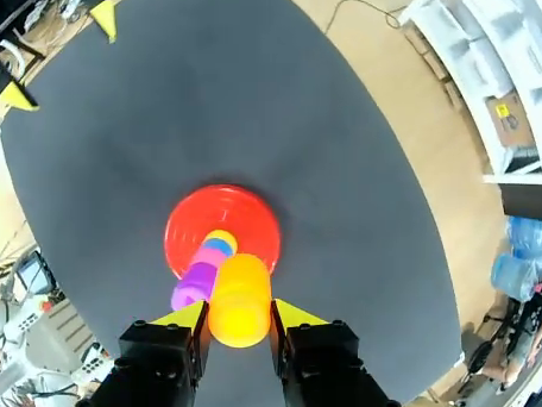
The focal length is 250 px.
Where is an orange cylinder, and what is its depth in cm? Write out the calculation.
Pixel: (240, 302)
Edges: (210, 300), (270, 300)
Apparent span = 270 - 210 = 60 px
Physical span ~ 2.9 cm
Depth = focal length * physical span / apparent span = 250 * 2.9 / 60 = 12.1 cm
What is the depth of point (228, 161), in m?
0.37
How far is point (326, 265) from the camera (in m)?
0.38
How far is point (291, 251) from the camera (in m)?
0.38
